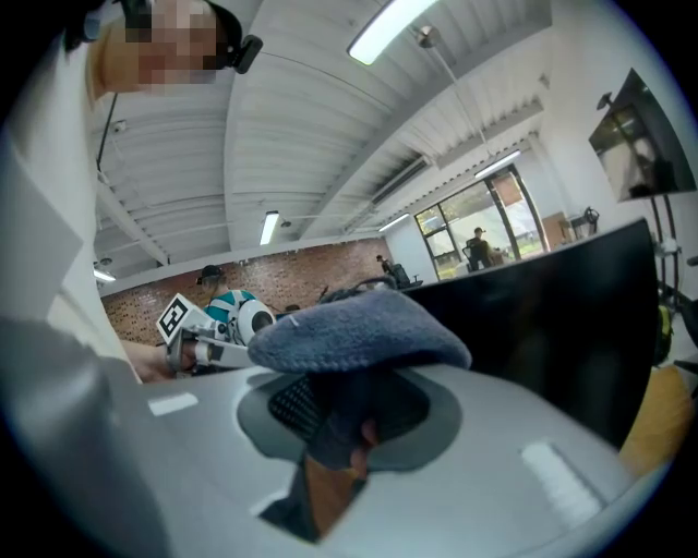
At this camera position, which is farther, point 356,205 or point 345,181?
point 356,205

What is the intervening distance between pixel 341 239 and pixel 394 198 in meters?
2.191

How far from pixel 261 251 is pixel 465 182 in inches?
224.49

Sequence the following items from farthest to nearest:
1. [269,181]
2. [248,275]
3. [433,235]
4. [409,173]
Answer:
1. [433,235]
2. [248,275]
3. [409,173]
4. [269,181]

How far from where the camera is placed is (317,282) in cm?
426.0

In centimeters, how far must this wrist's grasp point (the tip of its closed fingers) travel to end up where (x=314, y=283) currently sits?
420.7

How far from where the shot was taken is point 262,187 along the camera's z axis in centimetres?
208.5

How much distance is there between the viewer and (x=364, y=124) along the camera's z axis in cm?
160.1

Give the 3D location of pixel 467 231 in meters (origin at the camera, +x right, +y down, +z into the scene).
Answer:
(3.498, -1.225, 4.271)

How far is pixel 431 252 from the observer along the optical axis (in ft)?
17.452

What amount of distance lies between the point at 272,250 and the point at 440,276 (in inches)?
207.45

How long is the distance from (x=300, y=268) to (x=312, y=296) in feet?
2.592

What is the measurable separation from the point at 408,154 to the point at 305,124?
1839 mm

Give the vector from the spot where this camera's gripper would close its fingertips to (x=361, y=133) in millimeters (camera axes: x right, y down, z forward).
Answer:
(140, -1832, 1625)

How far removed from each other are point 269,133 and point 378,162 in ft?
5.856

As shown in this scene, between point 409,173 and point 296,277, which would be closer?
point 409,173

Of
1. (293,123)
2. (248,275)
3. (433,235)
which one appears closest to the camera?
(293,123)

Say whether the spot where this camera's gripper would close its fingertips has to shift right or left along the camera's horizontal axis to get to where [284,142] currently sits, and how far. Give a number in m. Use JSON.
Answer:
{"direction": "left", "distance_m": 0.752}

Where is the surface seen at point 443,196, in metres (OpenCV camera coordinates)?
(2.791, -2.290, 4.338)

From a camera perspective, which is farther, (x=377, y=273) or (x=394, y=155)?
(x=377, y=273)

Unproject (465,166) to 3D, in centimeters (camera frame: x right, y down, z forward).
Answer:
(287.9, -268.2, 322.1)

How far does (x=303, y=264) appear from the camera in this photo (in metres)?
4.182

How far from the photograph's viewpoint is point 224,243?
10.215 feet

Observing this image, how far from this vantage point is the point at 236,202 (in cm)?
209.7

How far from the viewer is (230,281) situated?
314.7 centimetres

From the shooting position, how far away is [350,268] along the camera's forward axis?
16.281ft
